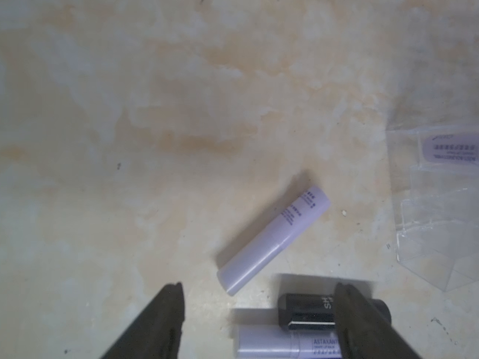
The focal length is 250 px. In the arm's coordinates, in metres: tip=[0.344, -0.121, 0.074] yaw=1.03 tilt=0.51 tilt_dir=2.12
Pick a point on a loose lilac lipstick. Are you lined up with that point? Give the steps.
Loose lilac lipstick: pixel (273, 240)
Going straight down, the gripper lands at: (227, 235)
Offset right in the image: about 0.026 m
Offset up in the image: about -0.001 m
Image right, in the arm's axes = (cos(yaw), sin(yaw)) = (cos(1.03), sin(1.03)) = (0.515, 0.857)
Image up, in the arm's axes = (-sin(yaw), cos(yaw)) = (-0.857, 0.515)
Move = offset right * image right + offset up * image up = 0.026 * (0.515, 0.857) + (-0.001) * (-0.857, 0.515) = (0.014, 0.022) m
Target = tip + move = (0.344, -0.121) + (0.014, 0.022) = (0.358, -0.099) m
Length of the move = sqrt(0.014^2 + 0.022^2) = 0.026 m
Lined up (within 0.02 m)? 0.026 >= 0.02, so no
